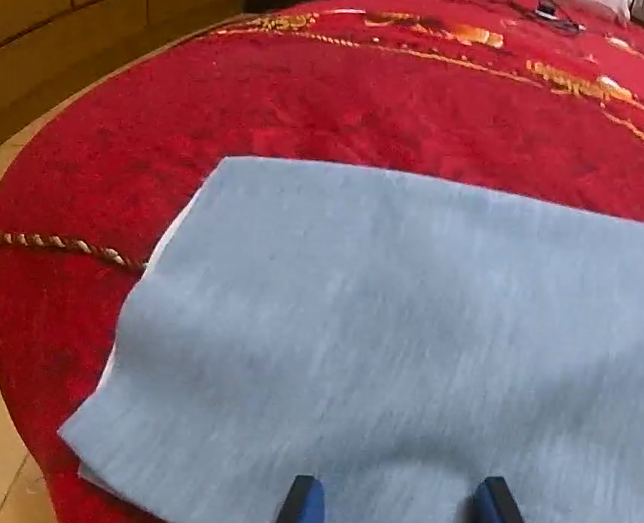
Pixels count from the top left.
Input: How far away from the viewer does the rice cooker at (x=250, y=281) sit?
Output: I can't find the rice cooker in this picture.
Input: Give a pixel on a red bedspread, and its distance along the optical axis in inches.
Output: (x=416, y=84), 11.3 in
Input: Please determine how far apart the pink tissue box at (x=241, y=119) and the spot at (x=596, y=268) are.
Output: The camera can't see the pink tissue box from here.
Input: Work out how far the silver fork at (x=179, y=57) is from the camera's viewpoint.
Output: I don't see a silver fork.
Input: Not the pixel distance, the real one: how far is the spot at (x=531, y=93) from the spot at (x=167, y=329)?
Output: around 11.9 in
